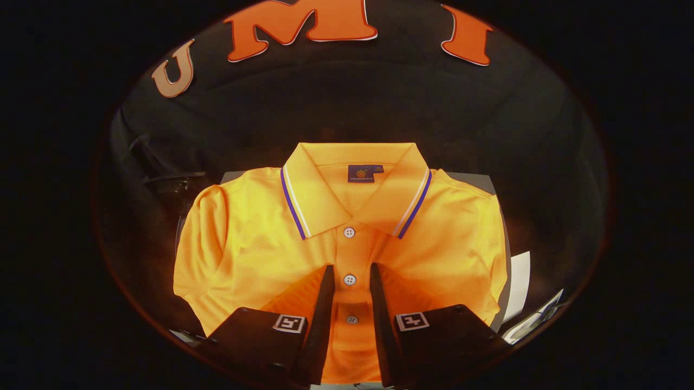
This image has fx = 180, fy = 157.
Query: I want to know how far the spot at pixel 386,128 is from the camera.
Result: 57.2 cm.
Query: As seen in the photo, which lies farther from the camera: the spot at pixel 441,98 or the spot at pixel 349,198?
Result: The spot at pixel 441,98.
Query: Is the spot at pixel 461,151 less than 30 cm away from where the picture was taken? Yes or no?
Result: No.
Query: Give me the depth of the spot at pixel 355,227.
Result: 16.8 cm.
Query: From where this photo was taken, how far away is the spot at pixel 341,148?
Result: 21.1 cm.
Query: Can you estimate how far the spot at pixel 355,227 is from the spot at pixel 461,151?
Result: 74.6 cm.
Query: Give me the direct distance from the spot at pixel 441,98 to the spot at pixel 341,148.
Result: 48.1 cm.
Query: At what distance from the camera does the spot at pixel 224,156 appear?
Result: 65.6 cm.
